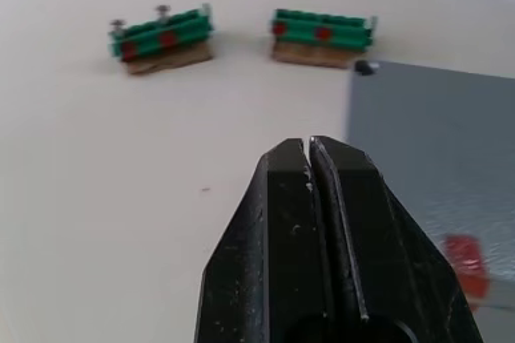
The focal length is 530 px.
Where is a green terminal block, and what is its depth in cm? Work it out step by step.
Pixel: (306, 39)
Opposite edges: (273, 34), (370, 45)
Apparent span = sqrt((370 - 273)^2 + (45 - 34)^2) = 98 px
Actual span ≈ 4.7 cm
Depth = focal length * actual span / apparent span = 530 * 4.7 / 98 = 25.4 cm
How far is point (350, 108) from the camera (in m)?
0.167
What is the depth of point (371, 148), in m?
0.156
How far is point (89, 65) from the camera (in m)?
0.263
